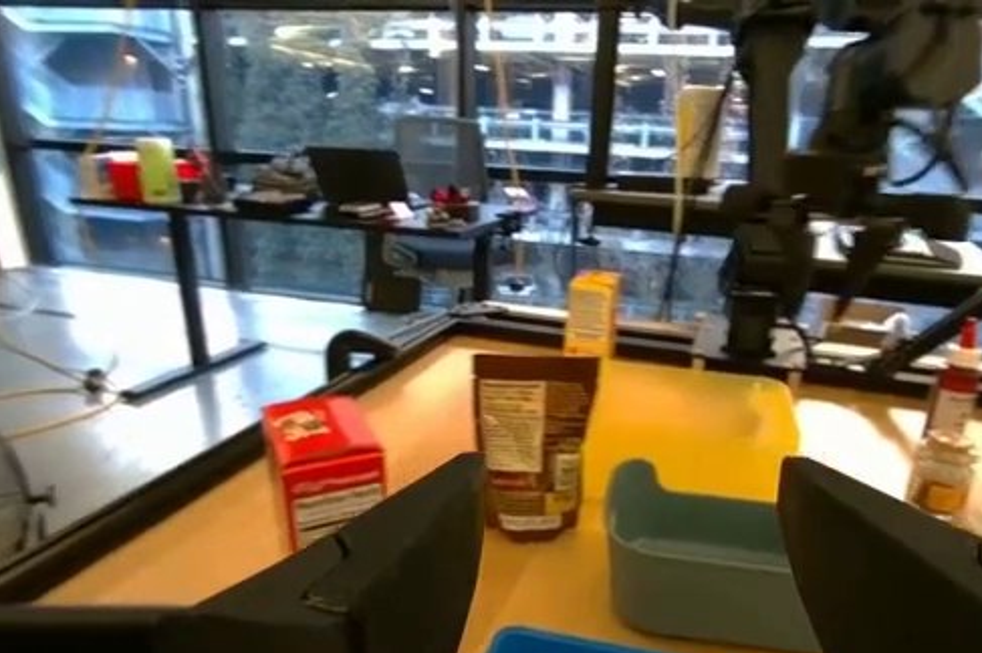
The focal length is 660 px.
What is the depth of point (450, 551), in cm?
8.4
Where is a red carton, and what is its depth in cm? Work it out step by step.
Position in the image: (319, 440)
Edge pixels: (275, 479), (382, 457)
Size in the image = sqrt((382 - 275)**2 + (479 - 457)**2) = 109 px
Physical size ~ 4.2 cm
Distance = focal length * physical size / size in the image = 660 * 4.2 / 109 = 25.4 cm
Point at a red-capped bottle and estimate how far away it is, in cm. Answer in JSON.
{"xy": [952, 400], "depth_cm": 56.9}
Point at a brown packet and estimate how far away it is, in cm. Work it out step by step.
Position in the image: (535, 389)
Edge pixels: (480, 447), (581, 447)
Size in the image = 581 - 480 = 101 px
Physical size ~ 6.4 cm
Distance = focal length * physical size / size in the image = 660 * 6.4 / 101 = 41.8 cm
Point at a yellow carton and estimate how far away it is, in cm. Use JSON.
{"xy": [593, 289], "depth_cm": 59.8}
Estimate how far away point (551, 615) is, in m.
0.363
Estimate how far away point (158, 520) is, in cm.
42.4
